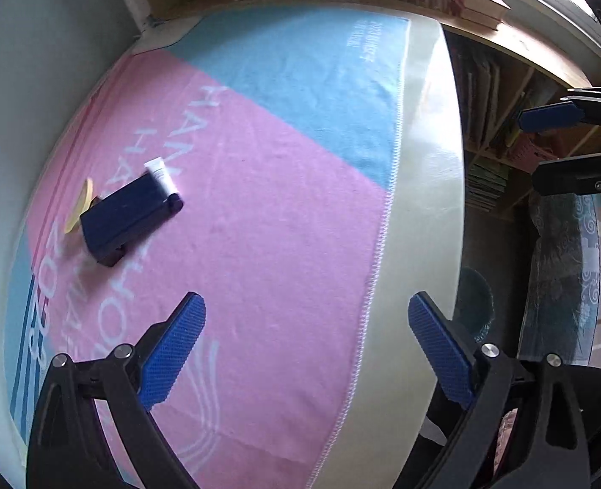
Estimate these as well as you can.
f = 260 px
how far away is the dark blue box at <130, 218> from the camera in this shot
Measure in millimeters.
203
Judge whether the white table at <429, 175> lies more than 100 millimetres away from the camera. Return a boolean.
True
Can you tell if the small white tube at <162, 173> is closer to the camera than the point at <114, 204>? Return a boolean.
False
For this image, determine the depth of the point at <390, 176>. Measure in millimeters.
220
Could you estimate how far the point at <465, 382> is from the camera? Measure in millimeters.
61
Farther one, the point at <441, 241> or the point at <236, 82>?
point at <236, 82>
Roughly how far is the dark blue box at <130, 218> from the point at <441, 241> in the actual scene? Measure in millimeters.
274
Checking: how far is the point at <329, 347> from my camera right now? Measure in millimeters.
187
